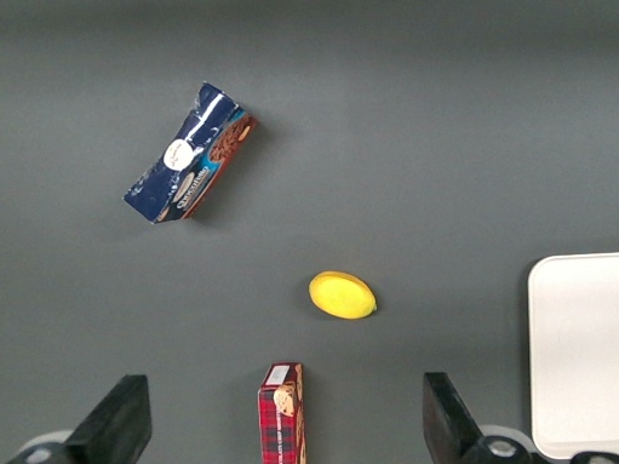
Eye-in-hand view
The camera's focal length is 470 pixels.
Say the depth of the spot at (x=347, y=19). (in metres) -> I'd estimate 0.558 metres.
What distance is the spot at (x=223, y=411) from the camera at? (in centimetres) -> It's roughly 61.9 centimetres from the lens.
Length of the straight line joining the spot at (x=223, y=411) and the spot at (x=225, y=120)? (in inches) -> About 14.8 inches, straight-line.
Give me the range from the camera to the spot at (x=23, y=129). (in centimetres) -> The spot at (x=23, y=129) sits about 59.1 centimetres away.
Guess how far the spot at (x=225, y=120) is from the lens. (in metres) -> 0.489 metres.
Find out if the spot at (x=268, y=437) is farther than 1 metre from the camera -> No.
